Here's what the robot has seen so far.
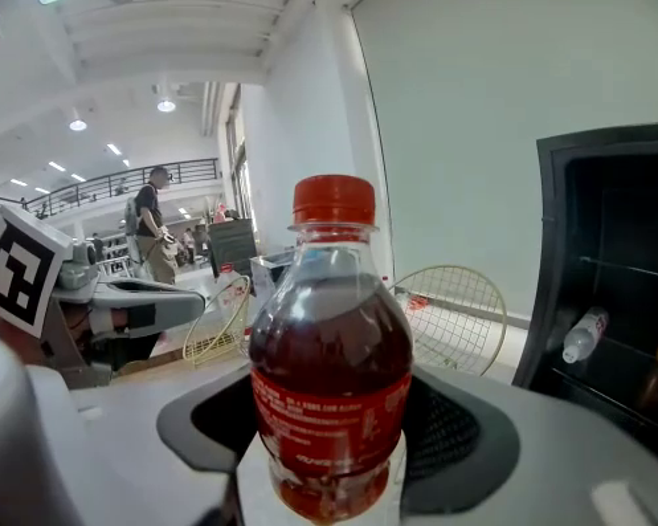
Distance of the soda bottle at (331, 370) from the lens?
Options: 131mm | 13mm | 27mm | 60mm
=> 60mm
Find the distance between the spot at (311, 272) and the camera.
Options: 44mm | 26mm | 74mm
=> 74mm
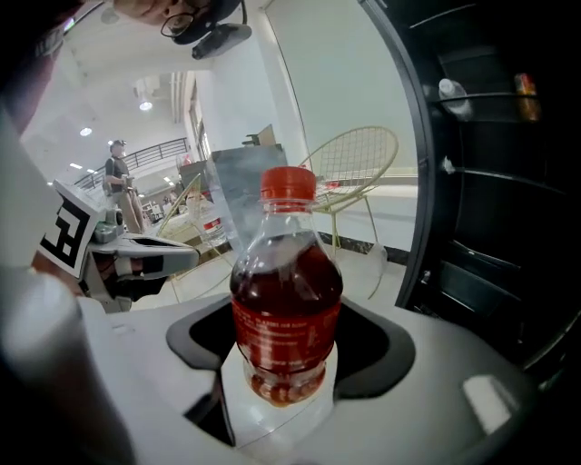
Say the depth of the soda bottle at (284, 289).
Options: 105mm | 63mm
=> 63mm
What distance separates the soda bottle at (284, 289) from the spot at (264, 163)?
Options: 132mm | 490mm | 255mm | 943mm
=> 943mm
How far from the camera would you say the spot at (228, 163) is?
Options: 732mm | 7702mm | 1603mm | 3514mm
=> 732mm
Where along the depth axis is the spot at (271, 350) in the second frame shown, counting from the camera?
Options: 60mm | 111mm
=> 60mm
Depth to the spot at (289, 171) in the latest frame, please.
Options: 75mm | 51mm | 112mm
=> 75mm
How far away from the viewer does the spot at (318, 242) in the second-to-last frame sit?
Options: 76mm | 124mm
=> 76mm
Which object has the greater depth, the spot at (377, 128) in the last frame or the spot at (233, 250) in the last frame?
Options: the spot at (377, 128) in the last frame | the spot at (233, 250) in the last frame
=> the spot at (233, 250) in the last frame
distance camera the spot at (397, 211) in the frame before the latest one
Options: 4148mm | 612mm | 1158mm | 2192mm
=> 1158mm
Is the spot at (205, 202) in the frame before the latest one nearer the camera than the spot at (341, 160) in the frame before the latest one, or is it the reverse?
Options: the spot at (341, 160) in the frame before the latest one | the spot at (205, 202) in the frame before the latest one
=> the spot at (341, 160) in the frame before the latest one
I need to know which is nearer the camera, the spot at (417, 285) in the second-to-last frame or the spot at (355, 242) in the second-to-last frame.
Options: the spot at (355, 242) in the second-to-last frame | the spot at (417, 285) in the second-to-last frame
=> the spot at (355, 242) in the second-to-last frame
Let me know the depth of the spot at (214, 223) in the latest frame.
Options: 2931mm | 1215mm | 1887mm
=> 1215mm
